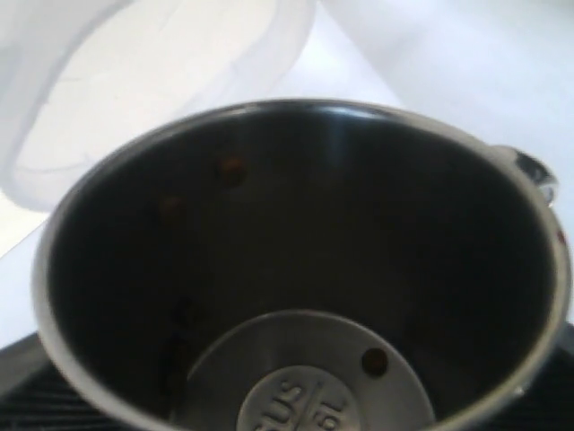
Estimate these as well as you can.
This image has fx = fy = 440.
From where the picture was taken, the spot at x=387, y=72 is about 20.6 in away.
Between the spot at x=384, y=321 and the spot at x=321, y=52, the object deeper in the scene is the spot at x=321, y=52.
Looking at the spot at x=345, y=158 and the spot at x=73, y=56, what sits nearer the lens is the spot at x=345, y=158.
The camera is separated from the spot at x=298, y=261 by 4.8 in.
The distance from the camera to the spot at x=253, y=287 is 4.8 in.
